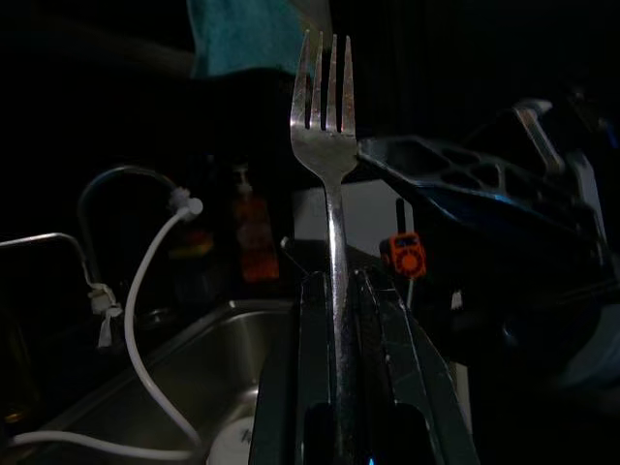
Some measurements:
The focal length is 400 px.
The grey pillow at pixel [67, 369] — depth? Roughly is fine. This photo doesn't show any grey pillow.
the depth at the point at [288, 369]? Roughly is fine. 7 centimeters.
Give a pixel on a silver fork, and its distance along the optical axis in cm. [328, 116], 13 centimeters
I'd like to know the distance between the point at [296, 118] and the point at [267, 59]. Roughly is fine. 49 centimeters.
